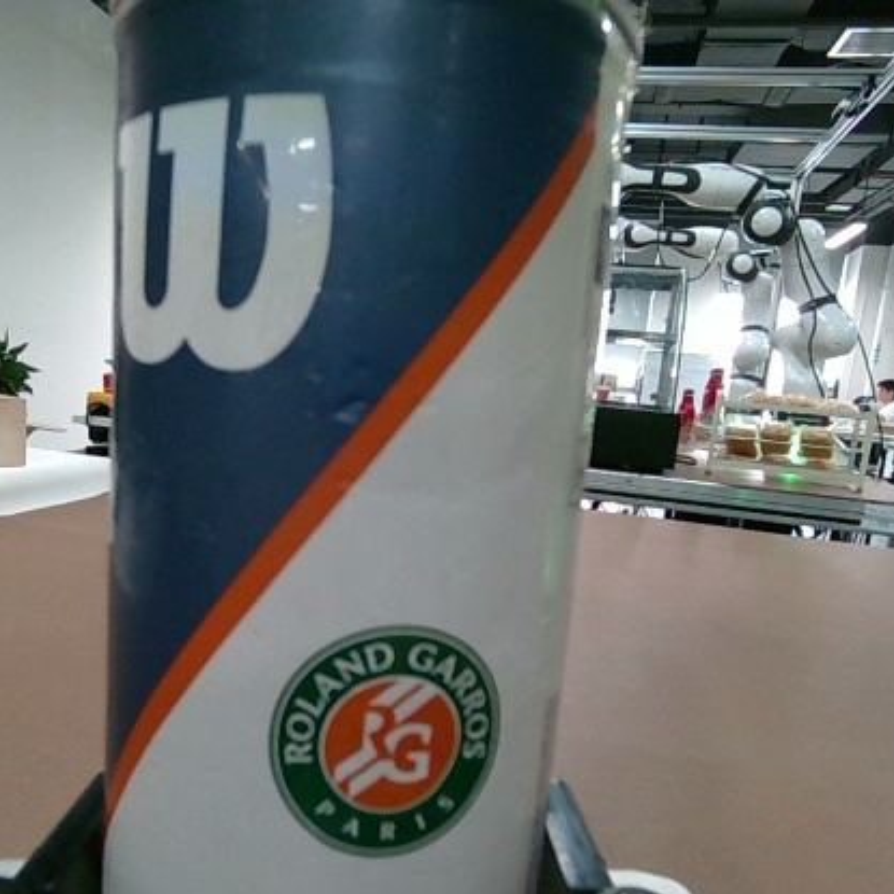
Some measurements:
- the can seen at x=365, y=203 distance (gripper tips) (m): 0.12
